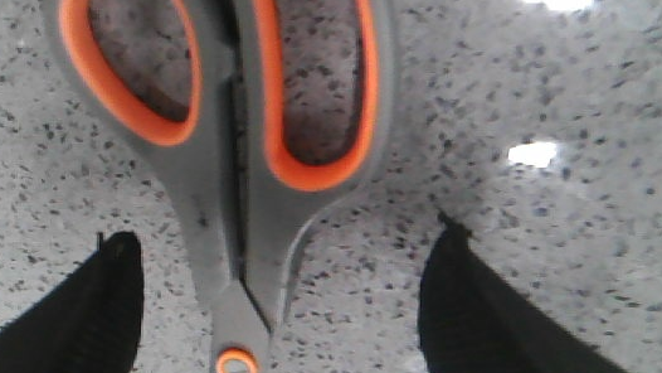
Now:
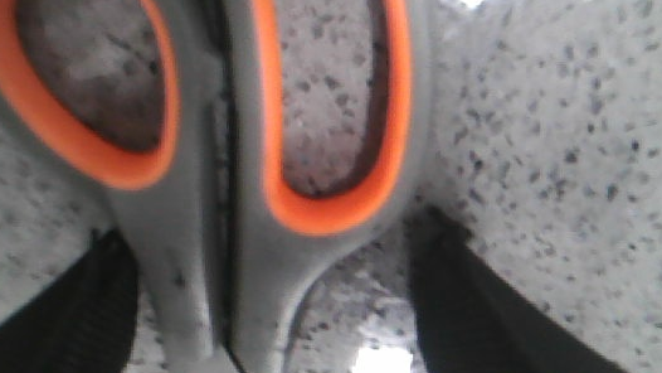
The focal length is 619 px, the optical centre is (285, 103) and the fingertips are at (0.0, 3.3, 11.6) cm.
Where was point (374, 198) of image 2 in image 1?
[352, 162]
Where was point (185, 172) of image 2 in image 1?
[206, 135]
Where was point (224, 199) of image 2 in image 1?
[242, 162]
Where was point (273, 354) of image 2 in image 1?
[278, 289]
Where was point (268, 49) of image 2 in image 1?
[269, 40]
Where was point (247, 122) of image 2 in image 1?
[251, 97]
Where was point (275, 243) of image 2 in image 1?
[275, 196]
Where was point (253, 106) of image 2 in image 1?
[256, 84]
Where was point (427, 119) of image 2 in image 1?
[394, 99]
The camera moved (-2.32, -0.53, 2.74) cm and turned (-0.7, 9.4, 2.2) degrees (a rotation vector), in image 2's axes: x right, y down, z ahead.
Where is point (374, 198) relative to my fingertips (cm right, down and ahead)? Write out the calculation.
Same point in image 1: (352, 162)
Lens distortion: small
With the camera's turn undone = (352, 162) rotated by (0.7, -9.4, -2.2) degrees = (252, 153)
Shift in x = 252 − 374 = -122 px
Pixels from centre = 252 − 285 = -33 px
Depth = (focal length × move right − pixels from centre × move ahead) / shift = (619 × (-2.32) − (-33) × 2.74) / (-122) = (-1436.08 − (-90.42)) / (-122) = -1345.66 / (-122) = 11.0 cm
Right of the camera = (x − centre x) × depth / focal length = (374 − 285) × 11.0 / 619 = 1.6 cm
Down from the camera = (y − centre y) × depth / focal length = (198 − 103) × 11.0 / 619 = 1.7 cm
Offset = (right, down, depth) − fingertips = (1.6, 1.7, 11.0) − (0.0, 3.3, 11.6) = (1.6, -1.6, -0.6) cm
Is that point where the fingertips would close? maybe
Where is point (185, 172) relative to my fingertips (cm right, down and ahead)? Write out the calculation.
Same point in image 1: (206, 135)
Lens distortion: small
With the camera's turn undone = (206, 135) rotated by (0.7, -9.4, -2.2) degrees = (101, 134)
Shift in x = 101 − 185 = -84 px
Pixels from centre = 101 − 285 = -184 px
Depth = (focal length × move right − pixels from centre × move ahead) / shift = (619 × (-2.32) − (-184) × 2.74) / (-84) = (-1436.08 − (-504.16)) / (-84) = -931.92 / (-84) = 11.1 cm
Right of the camera = (x − centre x) × depth / focal length = (185 − 285) × 11.1 / 619 = -1.8 cm
Down from the camera = (y − centre y) × depth / focal length = (172 − 103) × 11.1 / 619 = 1.2 cm
Offset = (right, down, depth) − fingertips = (-1.8, 1.2, 11.1) − (0.0, 3.3, 11.6) = (-1.8, -2.1, -0.5) cm
Is that point where the fingertips would close? no
